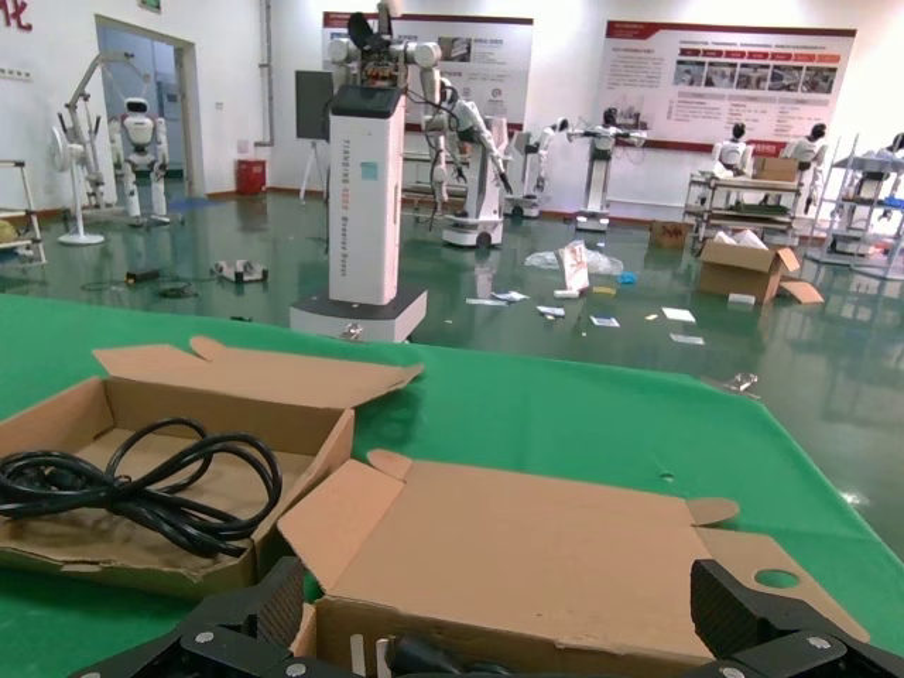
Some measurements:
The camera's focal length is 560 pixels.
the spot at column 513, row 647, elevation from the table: 0.047 m
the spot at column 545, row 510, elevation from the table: 0.017 m
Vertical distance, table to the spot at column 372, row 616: 0.051 m
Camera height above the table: 0.281 m
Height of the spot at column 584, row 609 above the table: 0.041 m
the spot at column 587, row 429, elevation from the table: 0.000 m
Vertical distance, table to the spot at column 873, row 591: 0.000 m
